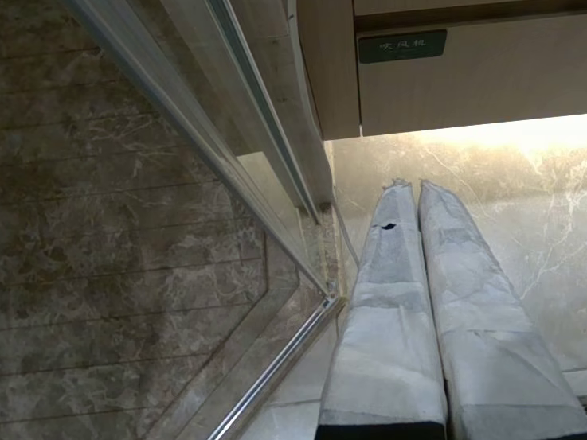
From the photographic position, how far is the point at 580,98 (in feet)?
2.212

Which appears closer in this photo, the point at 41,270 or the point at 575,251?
the point at 575,251

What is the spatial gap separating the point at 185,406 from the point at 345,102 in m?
0.552

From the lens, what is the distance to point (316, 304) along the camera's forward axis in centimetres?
87.0

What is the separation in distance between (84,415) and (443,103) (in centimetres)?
74.3

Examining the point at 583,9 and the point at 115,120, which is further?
the point at 115,120

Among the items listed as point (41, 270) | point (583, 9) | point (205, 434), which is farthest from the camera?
point (41, 270)

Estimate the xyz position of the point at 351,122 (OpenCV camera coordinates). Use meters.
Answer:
(0.083, -0.135, 0.721)

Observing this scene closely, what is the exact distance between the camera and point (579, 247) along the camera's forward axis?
854 millimetres

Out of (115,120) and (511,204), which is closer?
(511,204)

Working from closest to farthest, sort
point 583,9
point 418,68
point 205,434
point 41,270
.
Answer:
point 583,9, point 418,68, point 205,434, point 41,270

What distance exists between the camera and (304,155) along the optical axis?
26.78 inches

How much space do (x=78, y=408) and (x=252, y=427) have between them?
28.1cm

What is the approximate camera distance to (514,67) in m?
0.592

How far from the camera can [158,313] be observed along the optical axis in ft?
2.990

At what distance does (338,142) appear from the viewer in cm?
97.4

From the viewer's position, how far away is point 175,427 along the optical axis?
85.6 centimetres

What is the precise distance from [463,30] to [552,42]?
114 mm

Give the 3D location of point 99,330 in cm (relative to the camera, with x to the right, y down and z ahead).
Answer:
(-32.0, 18.8, 91.8)

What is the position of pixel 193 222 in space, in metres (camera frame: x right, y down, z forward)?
(-0.172, 0.007, 0.948)

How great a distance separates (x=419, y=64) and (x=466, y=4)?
10.7 centimetres

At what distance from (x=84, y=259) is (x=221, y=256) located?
23.7cm

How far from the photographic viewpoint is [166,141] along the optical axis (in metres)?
0.998
